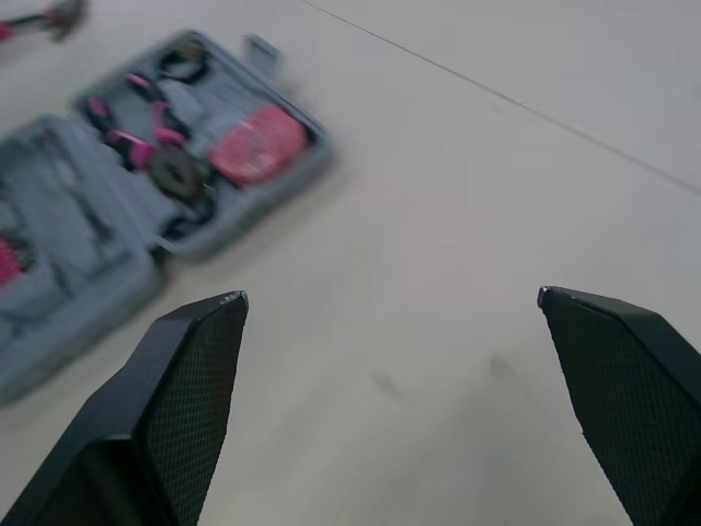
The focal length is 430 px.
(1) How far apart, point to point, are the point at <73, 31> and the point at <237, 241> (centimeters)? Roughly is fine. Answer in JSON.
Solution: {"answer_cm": 35}
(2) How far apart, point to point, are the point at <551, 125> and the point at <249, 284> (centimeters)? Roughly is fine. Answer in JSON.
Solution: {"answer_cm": 20}
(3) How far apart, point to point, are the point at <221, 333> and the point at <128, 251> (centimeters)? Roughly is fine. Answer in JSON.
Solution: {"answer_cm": 20}
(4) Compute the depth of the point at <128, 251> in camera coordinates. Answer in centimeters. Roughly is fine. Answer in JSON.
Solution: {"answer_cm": 25}
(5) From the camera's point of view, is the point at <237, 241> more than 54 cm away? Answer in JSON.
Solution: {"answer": false}
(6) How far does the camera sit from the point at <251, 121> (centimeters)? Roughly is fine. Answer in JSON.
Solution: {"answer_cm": 28}
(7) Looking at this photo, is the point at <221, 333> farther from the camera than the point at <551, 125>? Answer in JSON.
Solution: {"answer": false}
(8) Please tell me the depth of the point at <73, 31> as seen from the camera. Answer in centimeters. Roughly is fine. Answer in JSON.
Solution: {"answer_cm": 42}
